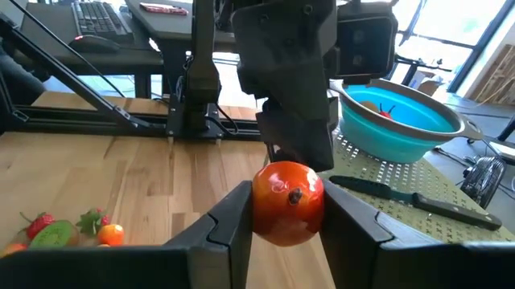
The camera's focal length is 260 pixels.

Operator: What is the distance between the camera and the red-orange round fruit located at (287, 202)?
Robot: 8.6 centimeters
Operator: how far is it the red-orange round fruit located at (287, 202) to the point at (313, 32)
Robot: 9.7 centimeters
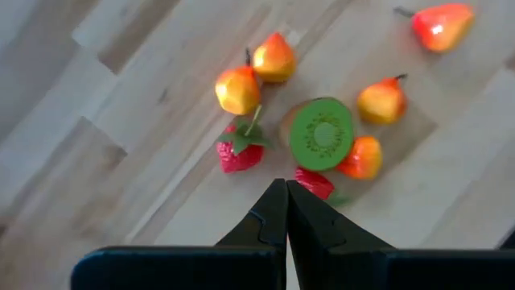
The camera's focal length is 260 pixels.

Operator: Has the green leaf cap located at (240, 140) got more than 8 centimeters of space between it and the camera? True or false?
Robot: true
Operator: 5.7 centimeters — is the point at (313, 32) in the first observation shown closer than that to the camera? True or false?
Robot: false
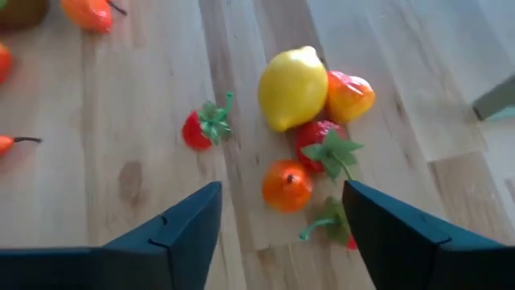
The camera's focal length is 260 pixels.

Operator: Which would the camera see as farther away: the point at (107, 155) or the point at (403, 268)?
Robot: the point at (107, 155)
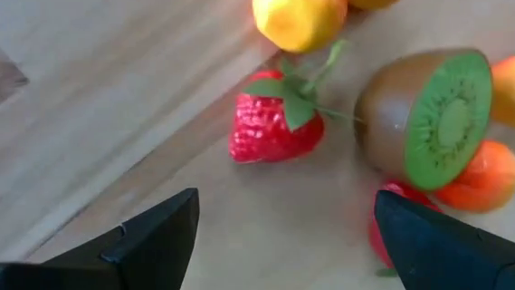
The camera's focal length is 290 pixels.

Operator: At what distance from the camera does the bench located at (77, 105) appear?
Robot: 10.4 centimeters
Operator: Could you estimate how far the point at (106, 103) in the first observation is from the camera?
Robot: 52.2 centimeters
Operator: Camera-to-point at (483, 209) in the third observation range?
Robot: 16.3 centimeters
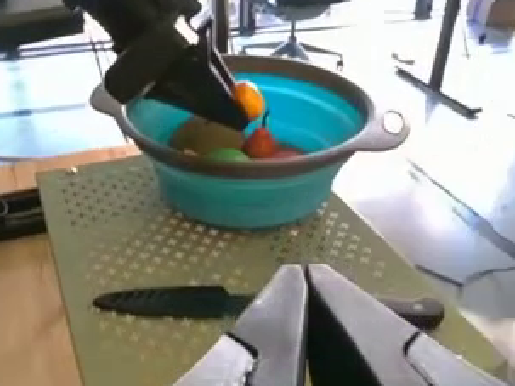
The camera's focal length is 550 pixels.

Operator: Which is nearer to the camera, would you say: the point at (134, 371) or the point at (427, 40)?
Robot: the point at (134, 371)
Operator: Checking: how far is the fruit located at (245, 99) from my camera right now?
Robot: 40.5 centimeters
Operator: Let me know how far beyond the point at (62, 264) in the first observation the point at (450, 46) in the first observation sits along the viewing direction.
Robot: 423.5 centimeters
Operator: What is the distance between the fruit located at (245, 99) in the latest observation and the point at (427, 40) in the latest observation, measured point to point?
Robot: 390.7 centimeters
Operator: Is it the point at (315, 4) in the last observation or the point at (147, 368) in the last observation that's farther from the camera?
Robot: the point at (315, 4) in the last observation
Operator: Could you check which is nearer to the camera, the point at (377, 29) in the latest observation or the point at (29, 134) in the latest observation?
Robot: the point at (29, 134) in the latest observation
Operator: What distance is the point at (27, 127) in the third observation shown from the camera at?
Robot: 18.6 centimeters
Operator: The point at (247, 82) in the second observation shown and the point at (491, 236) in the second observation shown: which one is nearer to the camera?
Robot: the point at (247, 82) in the second observation shown
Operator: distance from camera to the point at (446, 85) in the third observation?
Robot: 19.0 centimeters
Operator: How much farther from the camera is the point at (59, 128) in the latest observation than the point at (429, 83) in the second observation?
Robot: 252.4 centimeters
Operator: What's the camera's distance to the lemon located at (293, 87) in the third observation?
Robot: 15.3 centimeters
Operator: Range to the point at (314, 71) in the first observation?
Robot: 12.6 centimeters
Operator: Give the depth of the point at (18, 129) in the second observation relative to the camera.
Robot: 19.1 centimeters
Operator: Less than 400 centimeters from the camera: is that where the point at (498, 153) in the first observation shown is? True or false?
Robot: true
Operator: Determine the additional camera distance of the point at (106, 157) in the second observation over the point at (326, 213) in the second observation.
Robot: 12.2 centimeters
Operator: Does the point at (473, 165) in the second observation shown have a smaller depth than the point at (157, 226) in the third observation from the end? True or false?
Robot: false
